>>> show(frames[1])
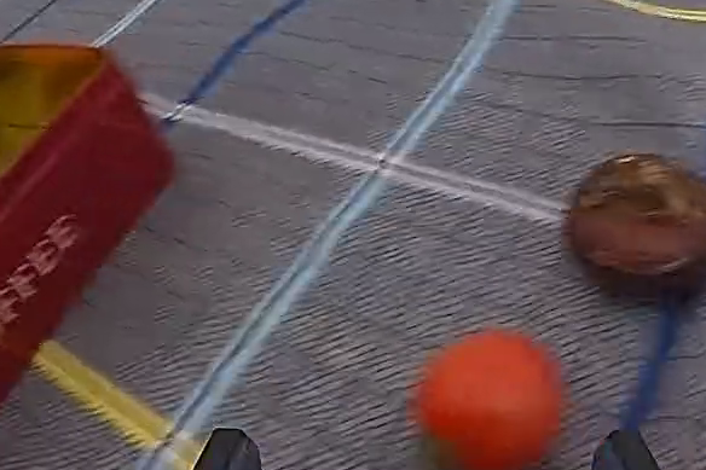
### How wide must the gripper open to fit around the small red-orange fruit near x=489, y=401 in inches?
1.3

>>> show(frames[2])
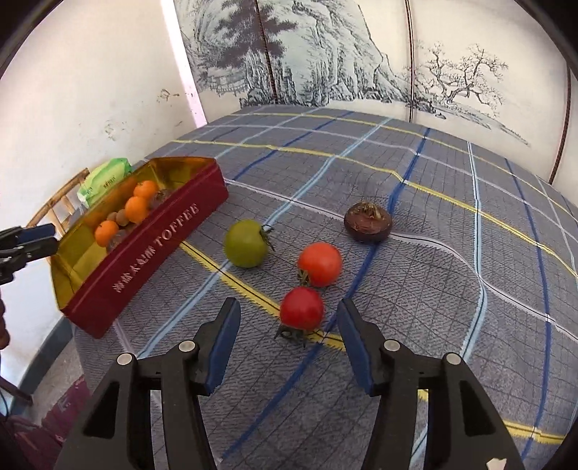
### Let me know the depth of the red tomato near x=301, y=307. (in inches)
5.0

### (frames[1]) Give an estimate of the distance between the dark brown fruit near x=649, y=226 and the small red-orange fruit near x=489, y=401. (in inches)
2.4

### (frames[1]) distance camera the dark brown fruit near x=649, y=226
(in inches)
6.7

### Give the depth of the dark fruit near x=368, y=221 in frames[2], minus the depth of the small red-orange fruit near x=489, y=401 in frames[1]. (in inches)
1.0

